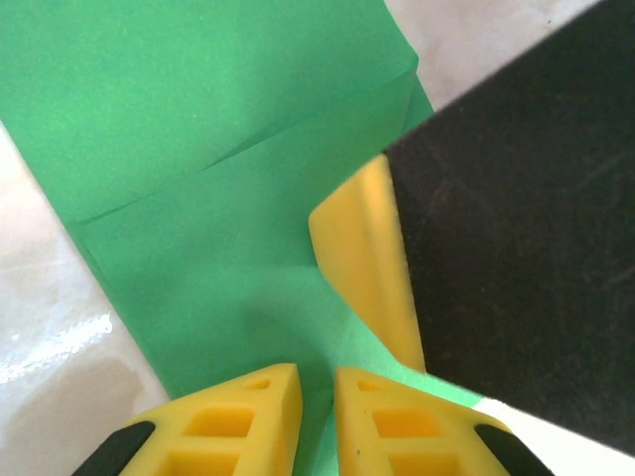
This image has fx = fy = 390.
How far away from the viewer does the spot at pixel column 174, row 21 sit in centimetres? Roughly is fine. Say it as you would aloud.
Nine centimetres

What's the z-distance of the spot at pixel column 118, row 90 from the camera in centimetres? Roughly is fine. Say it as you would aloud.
Eight centimetres

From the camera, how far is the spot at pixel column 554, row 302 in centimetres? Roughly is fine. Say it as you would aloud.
Four centimetres

